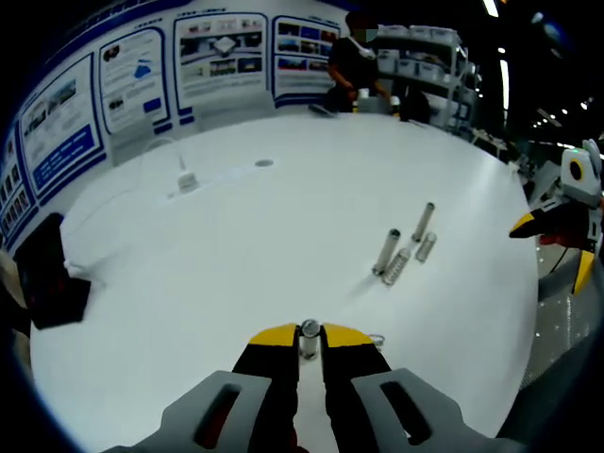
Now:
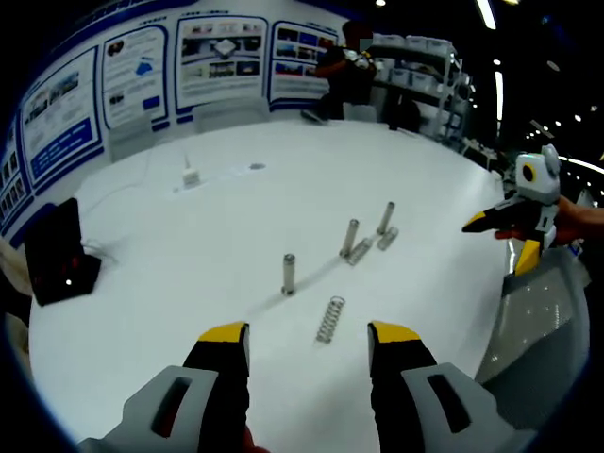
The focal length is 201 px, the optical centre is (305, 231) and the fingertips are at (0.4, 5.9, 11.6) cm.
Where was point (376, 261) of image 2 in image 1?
[415, 276]
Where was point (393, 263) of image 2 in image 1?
[434, 276]
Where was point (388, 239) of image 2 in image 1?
[426, 247]
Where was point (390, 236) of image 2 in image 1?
[428, 244]
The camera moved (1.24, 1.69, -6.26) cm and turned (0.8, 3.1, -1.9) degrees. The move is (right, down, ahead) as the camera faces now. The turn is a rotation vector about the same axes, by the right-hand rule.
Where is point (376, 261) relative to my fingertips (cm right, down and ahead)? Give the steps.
Match in image 1: (415, 276)
Lens distortion: too large to triangulate
Depth by eye ~ 26.7 cm
Right of the camera ~ 9.9 cm
Down from the camera ~ 4.3 cm
From the fingertips = (right, down, depth) - fingertips = (9.9, 4.3, 26.7) - (0.4, 5.9, 11.6) = (9.5, -1.6, 15.1) cm
Would closing now pinch that exact spot? no
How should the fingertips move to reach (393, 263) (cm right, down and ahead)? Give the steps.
Match in image 1: (434, 276)
Lens distortion: too large to triangulate
Depth by eye ~ 26.5 cm
Right of the camera ~ 12.5 cm
Down from the camera ~ 4.7 cm
From the fingertips = (right, down, depth) - fingertips = (12.5, 4.7, 26.5) - (0.4, 5.9, 11.6) = (12.1, -1.2, 14.9) cm
Would closing now pinch that exact spot? no
